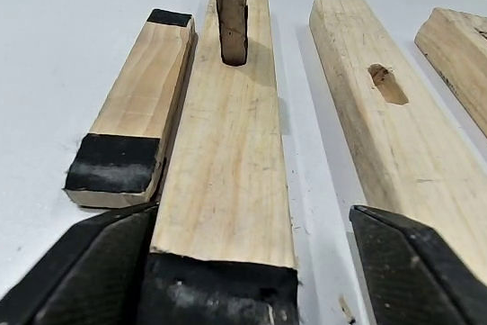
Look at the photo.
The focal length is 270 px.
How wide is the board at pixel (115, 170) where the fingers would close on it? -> About 3.0 centimeters across.
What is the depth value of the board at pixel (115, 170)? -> Depth: 9.6 centimeters.
